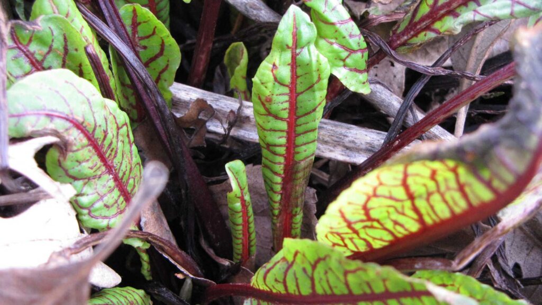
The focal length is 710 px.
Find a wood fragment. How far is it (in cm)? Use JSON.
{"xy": [246, 130], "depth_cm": 27.5}
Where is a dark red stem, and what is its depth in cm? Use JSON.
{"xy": [303, 298], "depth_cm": 21.3}
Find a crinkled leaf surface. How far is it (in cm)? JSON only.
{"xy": [289, 118], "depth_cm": 22.9}
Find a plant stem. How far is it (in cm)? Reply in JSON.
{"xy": [420, 129], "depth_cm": 24.3}
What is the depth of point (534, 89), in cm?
16.5
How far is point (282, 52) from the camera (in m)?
0.215
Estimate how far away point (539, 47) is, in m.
0.171
